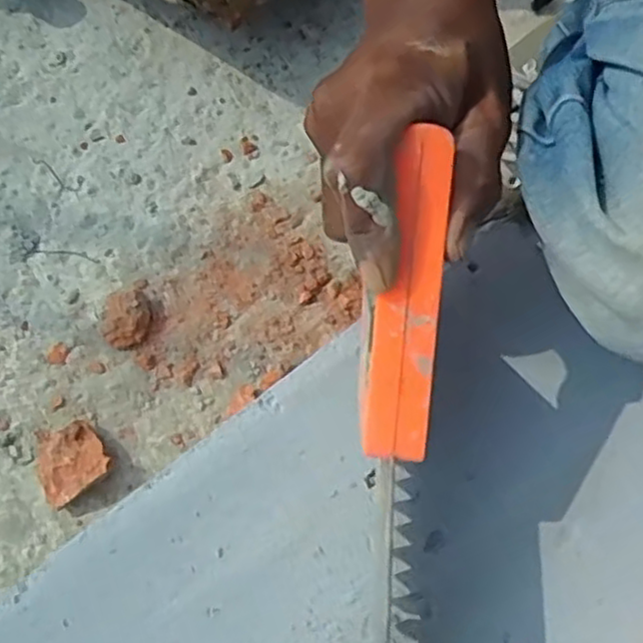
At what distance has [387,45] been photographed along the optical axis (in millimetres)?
256

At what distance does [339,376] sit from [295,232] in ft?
0.67

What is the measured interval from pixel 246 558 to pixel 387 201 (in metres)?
0.19

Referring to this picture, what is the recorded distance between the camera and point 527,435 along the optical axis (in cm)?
36.1

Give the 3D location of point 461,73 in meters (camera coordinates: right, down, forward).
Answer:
(0.050, -0.089, 0.252)

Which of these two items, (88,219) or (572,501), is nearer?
(572,501)

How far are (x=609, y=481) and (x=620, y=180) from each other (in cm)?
17.8

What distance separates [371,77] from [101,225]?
34.7 cm

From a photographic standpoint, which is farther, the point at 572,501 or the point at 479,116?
the point at 572,501

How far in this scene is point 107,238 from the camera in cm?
53.0

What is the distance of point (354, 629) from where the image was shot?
1.076 feet

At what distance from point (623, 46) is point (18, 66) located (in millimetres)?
491

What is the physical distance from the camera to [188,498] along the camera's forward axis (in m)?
0.34

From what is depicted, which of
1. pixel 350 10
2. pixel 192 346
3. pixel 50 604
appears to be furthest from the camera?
pixel 350 10

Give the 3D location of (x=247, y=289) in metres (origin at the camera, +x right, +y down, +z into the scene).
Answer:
(-0.056, -0.025, 0.527)

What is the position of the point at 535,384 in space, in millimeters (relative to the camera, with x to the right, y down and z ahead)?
(105, 30, 368)

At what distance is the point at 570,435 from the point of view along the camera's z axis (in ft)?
1.18

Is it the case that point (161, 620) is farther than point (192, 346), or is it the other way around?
point (192, 346)

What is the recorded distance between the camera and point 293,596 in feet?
1.08

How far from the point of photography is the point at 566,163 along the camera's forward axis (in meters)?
0.24

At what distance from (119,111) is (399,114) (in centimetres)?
39.0

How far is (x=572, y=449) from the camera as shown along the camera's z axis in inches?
14.12

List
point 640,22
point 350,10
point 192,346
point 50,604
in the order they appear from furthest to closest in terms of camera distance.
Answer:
point 350,10
point 192,346
point 50,604
point 640,22
